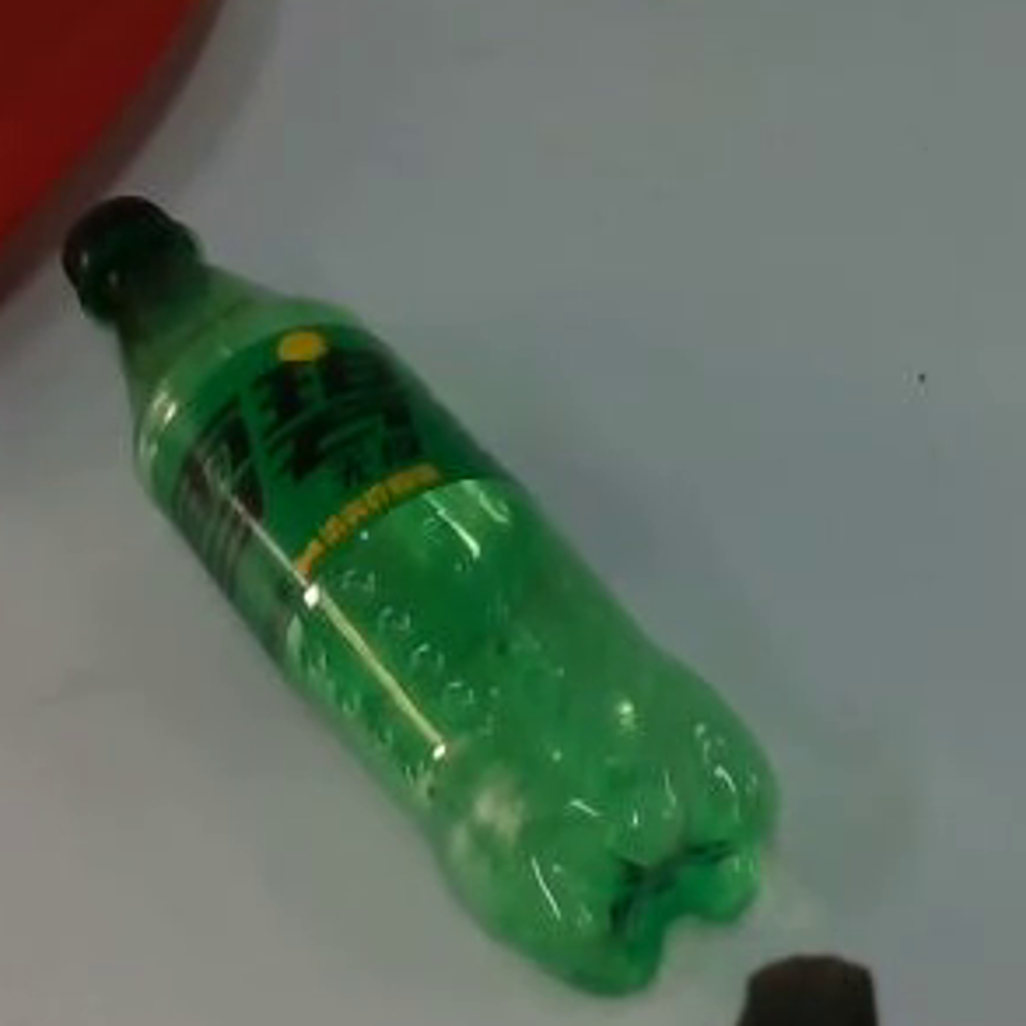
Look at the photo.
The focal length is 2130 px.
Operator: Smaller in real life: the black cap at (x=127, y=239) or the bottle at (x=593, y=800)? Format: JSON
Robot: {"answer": "black cap"}
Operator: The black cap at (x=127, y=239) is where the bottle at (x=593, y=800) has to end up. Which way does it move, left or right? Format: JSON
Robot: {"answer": "left"}
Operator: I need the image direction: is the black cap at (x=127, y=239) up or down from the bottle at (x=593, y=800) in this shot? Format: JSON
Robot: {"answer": "up"}
